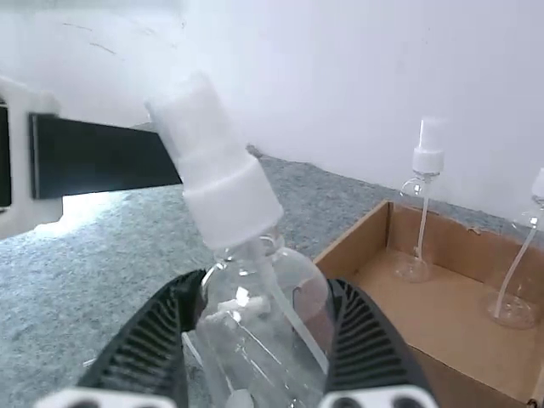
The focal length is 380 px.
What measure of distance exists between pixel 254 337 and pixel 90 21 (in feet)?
2.494

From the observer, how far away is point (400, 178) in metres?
0.480

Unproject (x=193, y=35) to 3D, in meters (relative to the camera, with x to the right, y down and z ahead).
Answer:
(-0.113, -0.250, 0.581)

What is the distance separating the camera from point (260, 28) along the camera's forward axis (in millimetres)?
507

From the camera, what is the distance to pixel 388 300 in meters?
0.318

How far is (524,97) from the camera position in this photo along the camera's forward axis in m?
0.372

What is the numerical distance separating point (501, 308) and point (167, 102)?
0.303 m

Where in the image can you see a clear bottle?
(256,292)

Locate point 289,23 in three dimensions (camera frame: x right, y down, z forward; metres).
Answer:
(0.026, -0.221, 0.479)

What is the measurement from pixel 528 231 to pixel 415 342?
0.111 meters

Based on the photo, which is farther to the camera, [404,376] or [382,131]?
[382,131]

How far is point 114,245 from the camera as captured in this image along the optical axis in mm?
404

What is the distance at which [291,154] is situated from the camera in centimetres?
56.8

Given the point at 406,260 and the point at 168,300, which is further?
the point at 406,260

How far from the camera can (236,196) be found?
100 mm

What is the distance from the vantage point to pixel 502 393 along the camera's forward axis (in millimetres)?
193

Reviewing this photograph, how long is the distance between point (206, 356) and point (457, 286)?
27.8cm

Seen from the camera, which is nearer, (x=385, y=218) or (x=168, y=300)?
(x=168, y=300)
